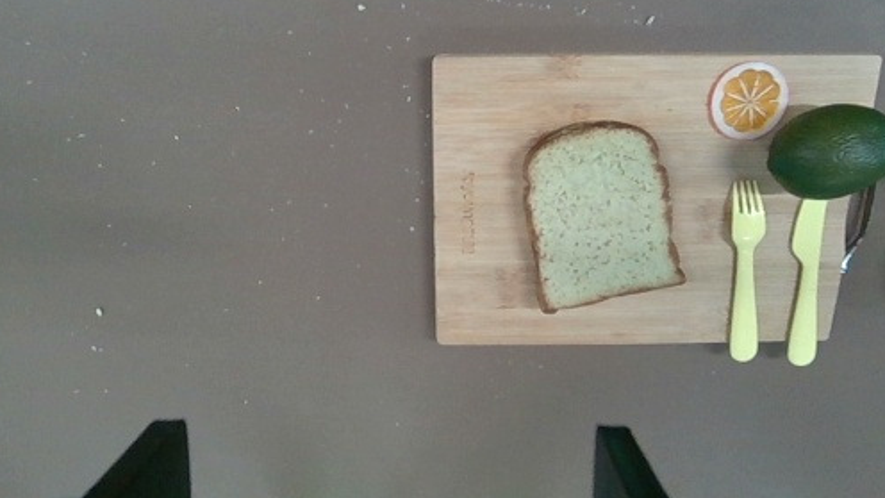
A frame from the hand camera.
What's the camera depth reading for the pale yellow plastic fork at (750, 227)?
About 52.9 centimetres
Estimate the orange slice at (750, 93)'s real width, not how big it looks in the image.
About 5.6 centimetres
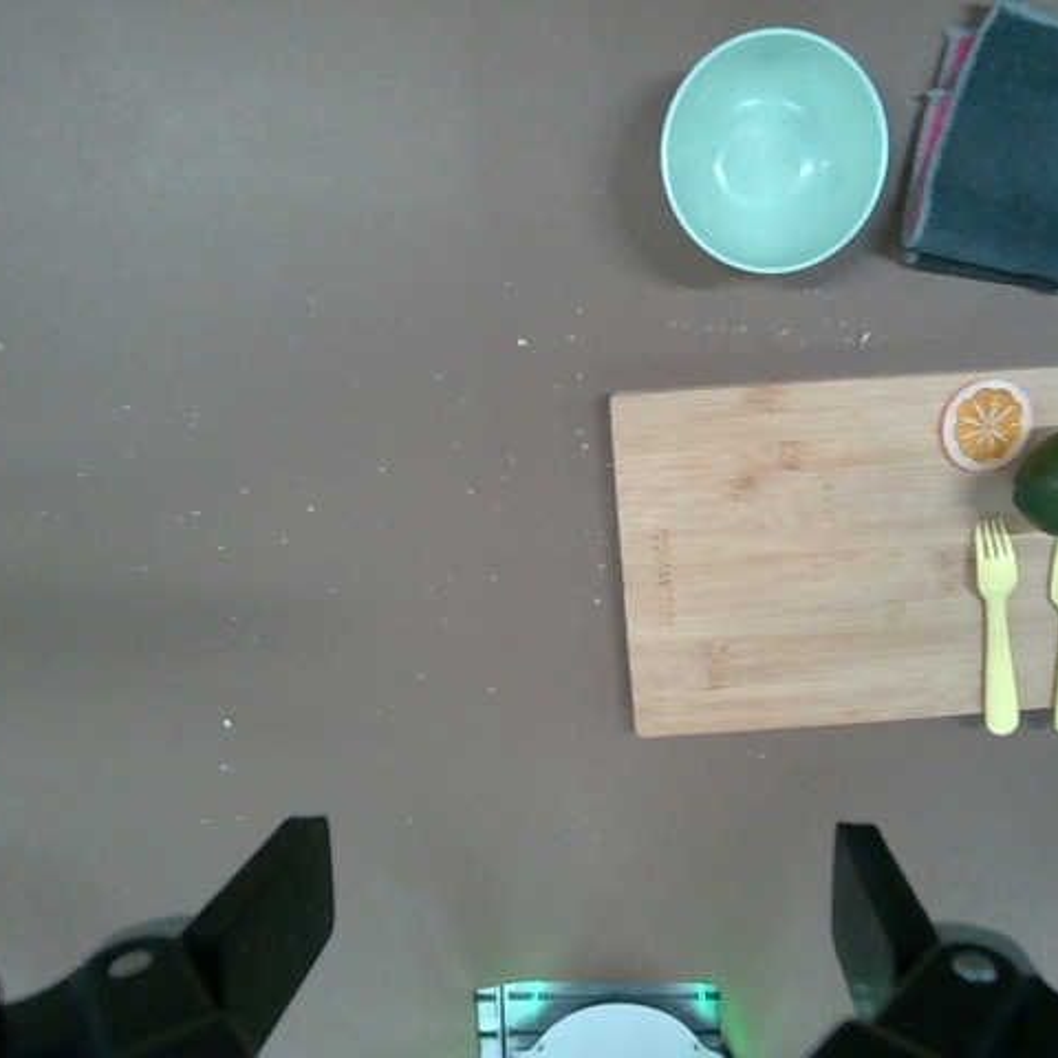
What's the camera depth reading for the orange slice at (986, 424)?
About 52.6 centimetres
